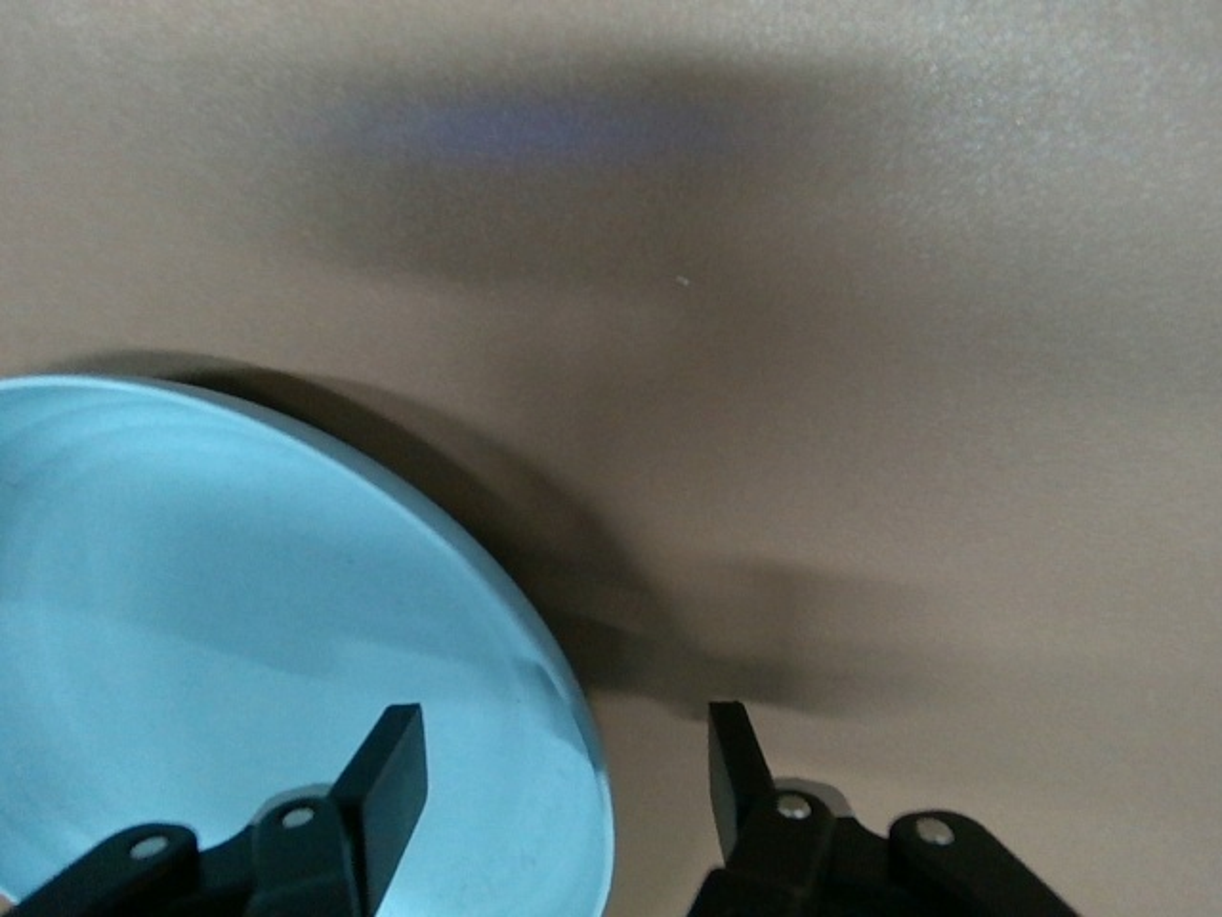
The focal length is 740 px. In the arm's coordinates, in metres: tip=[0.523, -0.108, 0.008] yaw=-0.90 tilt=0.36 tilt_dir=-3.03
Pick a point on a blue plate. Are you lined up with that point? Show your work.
Blue plate: at (231, 629)
Where the gripper would land: (572, 713)
Offset right in the image ≈ -0.089 m
Offset up in the image ≈ 0.009 m
Image right, in the arm's axes = (cos(yaw), sin(yaw)) = (cos(-0.90), sin(-0.90)) = (0.622, -0.783)
Image up, in the arm's axes = (-sin(yaw), cos(yaw)) = (0.783, 0.622)
Move = offset right * image right + offset up * image up = -0.089 * (0.622, -0.783) + 0.009 * (0.783, 0.622) = (-0.048, 0.075) m
New position = tip + move = (0.523, -0.108) + (-0.048, 0.075) = (0.475, -0.033) m
Length of the move = sqrt((-0.048)^2 + 0.075^2) = 0.089 m
Lined up (within 0.02 m)? 0.089 >= 0.02, so no
